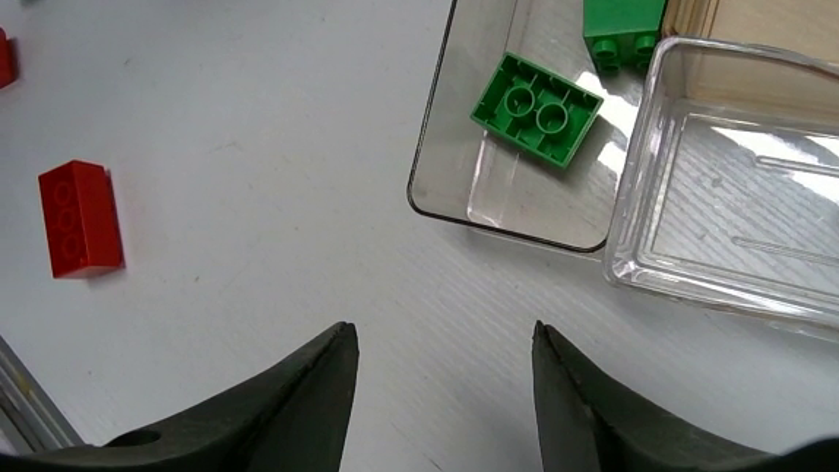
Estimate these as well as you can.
need to line the fingers up with the red lego at column 79, row 211, which way, left or right?
1) right 2) left
2)

Do you know how far the fingertips are from the small green lego at column 624, row 9?
1) 15.0 cm 2) 45.5 cm 3) 8.6 cm 4) 26.1 cm
1)

Project the fingertip-to-red lego at column 79, row 211 vector onto the approach axis: how long is it?
1) 15.1 cm 2) 3.9 cm 3) 7.7 cm
1)

